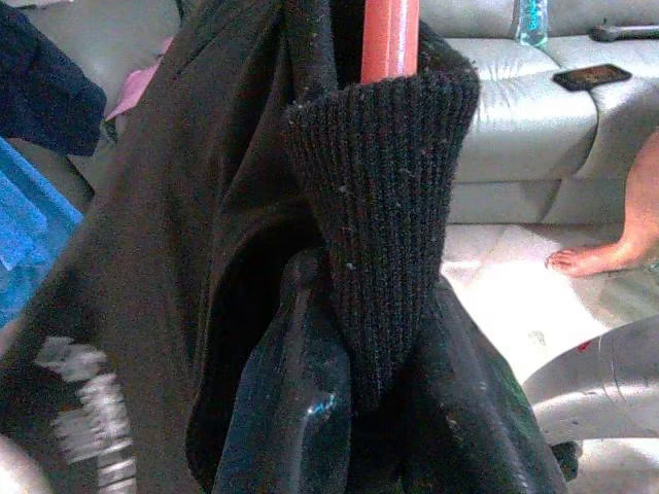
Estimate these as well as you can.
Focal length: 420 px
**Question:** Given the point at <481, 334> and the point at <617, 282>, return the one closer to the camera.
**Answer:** The point at <481, 334>

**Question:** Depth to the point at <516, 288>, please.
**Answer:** Roughly 1.09 m

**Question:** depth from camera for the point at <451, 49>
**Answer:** Roughly 0.06 m

